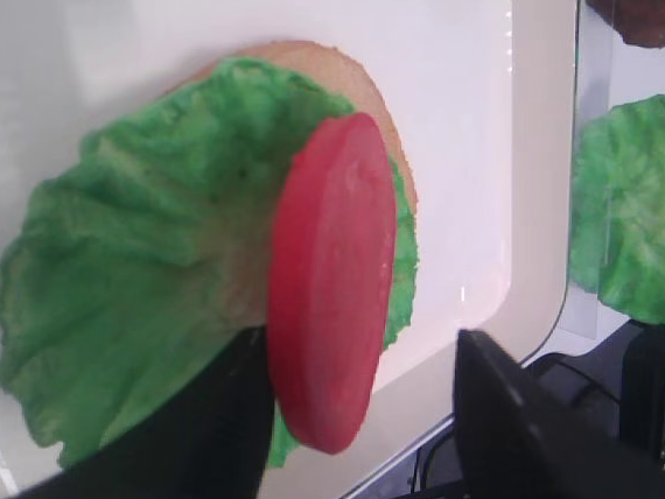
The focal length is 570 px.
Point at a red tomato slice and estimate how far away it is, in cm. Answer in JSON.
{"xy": [335, 218], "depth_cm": 11.4}
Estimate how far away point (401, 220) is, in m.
0.190
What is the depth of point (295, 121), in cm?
15.3
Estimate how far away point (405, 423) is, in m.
0.227
